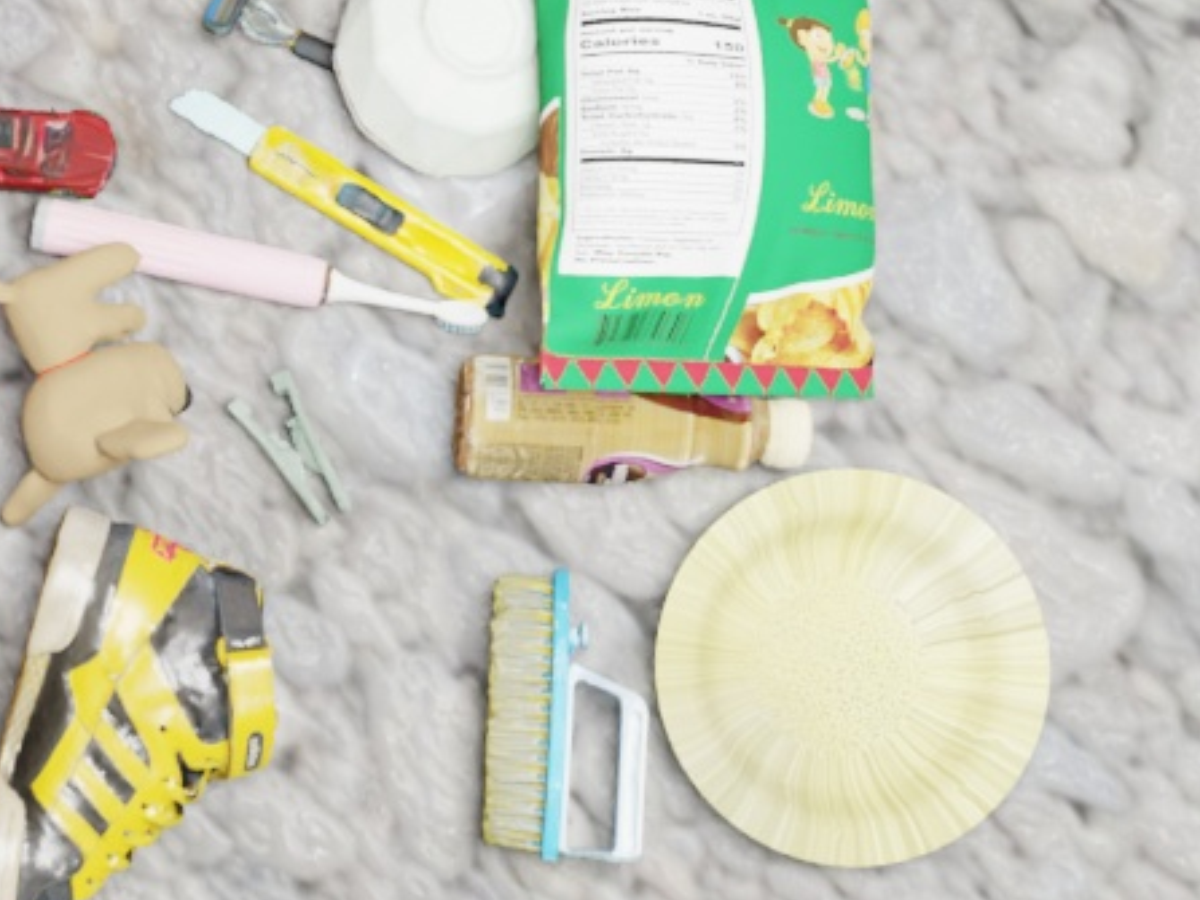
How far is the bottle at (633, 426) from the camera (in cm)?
116.4
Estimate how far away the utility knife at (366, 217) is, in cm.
119.3
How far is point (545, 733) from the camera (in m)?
1.128
